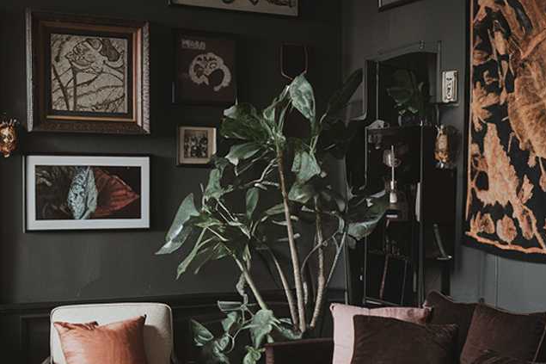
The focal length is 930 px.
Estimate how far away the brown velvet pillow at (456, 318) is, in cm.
443.8
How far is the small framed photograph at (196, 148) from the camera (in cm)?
544.9
